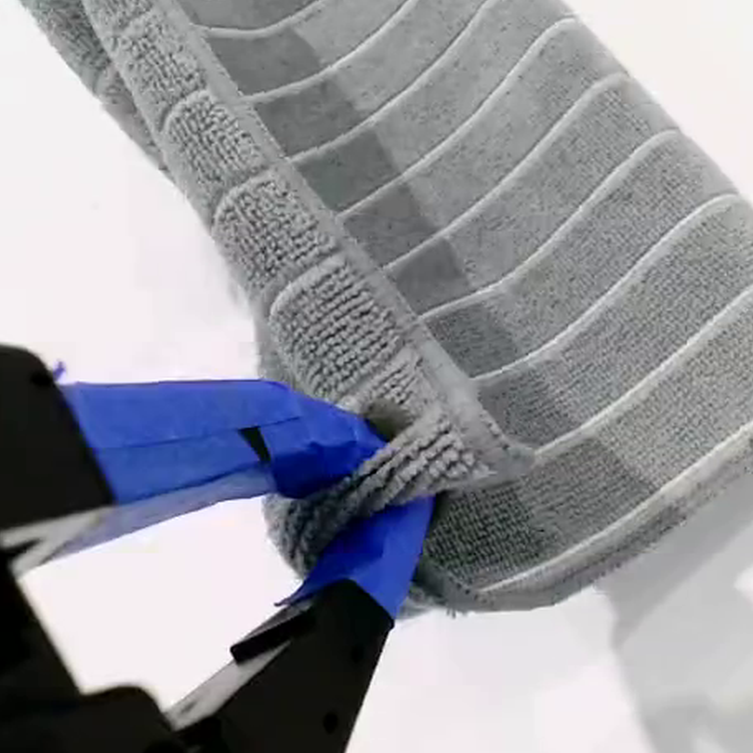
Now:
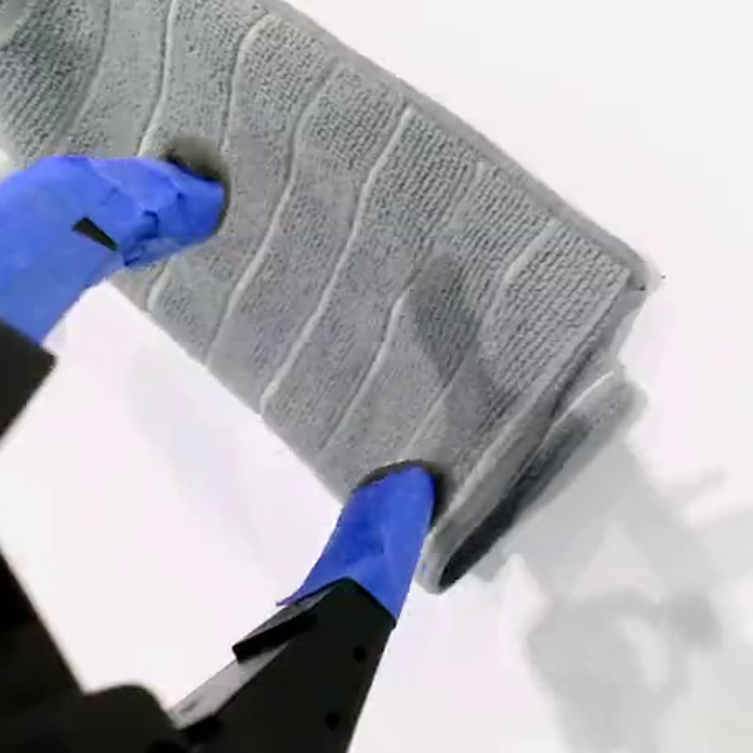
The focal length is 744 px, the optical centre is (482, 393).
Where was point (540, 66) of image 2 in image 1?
out of view
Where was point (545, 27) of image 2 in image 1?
out of view
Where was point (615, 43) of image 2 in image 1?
out of view
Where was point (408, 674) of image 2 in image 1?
[523, 736]
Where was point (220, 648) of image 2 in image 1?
hidden
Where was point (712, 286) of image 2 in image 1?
out of view
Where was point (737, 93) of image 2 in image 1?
out of view
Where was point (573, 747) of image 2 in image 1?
out of view
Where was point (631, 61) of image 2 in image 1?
out of view
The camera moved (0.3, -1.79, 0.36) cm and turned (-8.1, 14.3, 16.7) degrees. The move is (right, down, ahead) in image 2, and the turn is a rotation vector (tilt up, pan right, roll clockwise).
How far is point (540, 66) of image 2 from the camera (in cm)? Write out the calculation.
In image 1: out of view, so can't triangulate
Depth ~ 17.3 cm
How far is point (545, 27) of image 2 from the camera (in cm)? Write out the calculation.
In image 1: out of view, so can't triangulate
Depth ~ 17.0 cm
